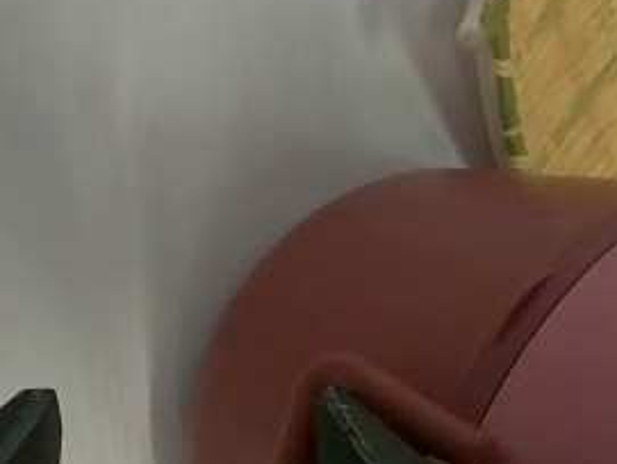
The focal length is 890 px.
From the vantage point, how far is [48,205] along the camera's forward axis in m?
0.20

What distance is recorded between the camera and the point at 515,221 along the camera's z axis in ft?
0.60

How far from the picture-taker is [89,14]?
0.20 m

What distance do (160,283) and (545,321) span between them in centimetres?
10.0

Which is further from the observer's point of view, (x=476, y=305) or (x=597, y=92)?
(x=597, y=92)

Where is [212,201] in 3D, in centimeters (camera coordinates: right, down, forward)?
(-2.4, -0.8, 22.3)

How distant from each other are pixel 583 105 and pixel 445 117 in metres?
0.05

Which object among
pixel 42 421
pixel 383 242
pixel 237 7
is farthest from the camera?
pixel 237 7

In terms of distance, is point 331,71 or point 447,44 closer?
point 331,71

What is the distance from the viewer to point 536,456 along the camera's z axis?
0.444 feet

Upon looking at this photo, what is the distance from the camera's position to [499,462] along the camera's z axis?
0.14 m

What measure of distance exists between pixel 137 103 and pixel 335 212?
0.06 metres

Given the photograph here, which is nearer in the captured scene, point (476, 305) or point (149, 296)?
point (476, 305)

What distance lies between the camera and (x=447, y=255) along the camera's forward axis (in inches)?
7.16

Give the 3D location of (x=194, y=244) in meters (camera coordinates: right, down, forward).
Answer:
(-0.029, 0.003, 0.222)

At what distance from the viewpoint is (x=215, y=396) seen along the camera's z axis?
0.21 meters

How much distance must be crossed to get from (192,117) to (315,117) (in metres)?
0.04

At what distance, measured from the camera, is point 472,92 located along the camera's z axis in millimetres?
269

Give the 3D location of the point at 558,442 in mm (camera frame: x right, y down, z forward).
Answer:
(36, 31, 134)

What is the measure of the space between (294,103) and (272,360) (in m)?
0.07

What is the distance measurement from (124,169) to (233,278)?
0.04 m

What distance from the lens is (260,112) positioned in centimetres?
22.8

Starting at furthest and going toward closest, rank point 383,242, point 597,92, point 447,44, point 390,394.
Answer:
point 597,92 > point 447,44 > point 383,242 > point 390,394
